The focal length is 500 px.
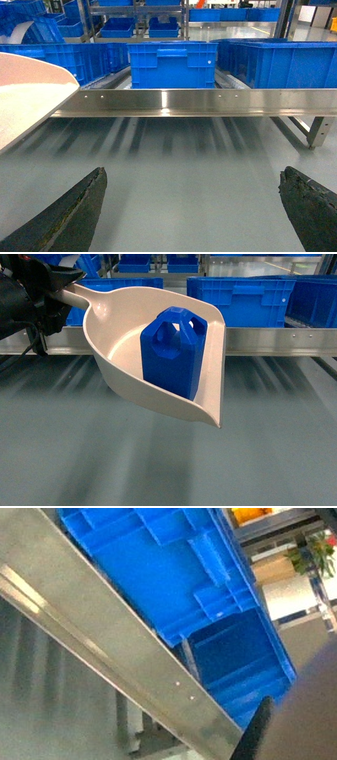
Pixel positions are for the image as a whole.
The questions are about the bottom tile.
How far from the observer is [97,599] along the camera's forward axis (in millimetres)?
600

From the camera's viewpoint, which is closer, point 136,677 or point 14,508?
point 14,508

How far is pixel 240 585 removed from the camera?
719mm

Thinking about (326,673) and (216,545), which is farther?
(216,545)

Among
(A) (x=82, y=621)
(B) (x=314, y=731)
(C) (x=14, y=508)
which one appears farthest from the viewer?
(A) (x=82, y=621)

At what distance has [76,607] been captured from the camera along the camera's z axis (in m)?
0.61

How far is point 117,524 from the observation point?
594 mm

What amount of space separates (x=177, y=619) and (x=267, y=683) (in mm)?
260

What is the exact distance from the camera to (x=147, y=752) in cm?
128.6

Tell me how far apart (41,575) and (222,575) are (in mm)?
239

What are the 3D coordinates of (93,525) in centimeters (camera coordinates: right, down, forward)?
(-8.4, -12.5, 58.9)

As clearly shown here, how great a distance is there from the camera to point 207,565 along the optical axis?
650 mm

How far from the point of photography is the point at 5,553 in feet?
1.75

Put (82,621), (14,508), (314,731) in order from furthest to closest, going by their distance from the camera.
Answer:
(82,621) > (14,508) > (314,731)

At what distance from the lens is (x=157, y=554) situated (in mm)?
641

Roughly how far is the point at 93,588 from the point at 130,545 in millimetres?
76

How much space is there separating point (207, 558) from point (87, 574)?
160 mm

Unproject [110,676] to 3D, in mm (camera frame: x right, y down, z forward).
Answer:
(-76, 59, 720)

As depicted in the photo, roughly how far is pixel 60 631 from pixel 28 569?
0.10 metres

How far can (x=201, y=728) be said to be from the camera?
0.92 m

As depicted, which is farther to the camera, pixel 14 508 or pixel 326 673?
pixel 14 508

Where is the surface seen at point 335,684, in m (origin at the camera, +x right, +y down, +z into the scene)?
(0.024, 0.008, 0.068)

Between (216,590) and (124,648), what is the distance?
15.3 centimetres
